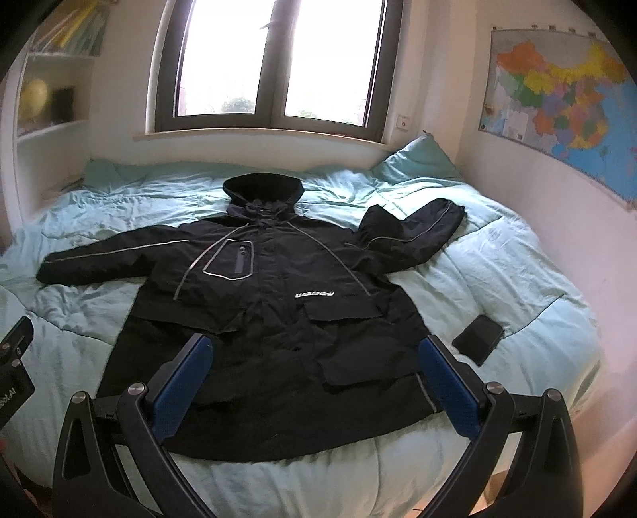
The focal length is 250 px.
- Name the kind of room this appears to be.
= A bedroom
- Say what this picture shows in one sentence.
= A black jacket is spread out on a bed with a pale blue cover, with gripper fingers in the foreground.
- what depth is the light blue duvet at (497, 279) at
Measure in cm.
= 48.2
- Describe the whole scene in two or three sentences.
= A black jacket with light piping lies open-armed on a bed covered in a pale blue duvet, with a small dark flat object to its right. Behind the bed are a dark-framed window and a shelf on the left, and a colourful map hangs on the right wall. Dark gripper arms with blue pads reach in from the bottom of the view.
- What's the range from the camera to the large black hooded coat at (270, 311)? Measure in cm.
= 39.9
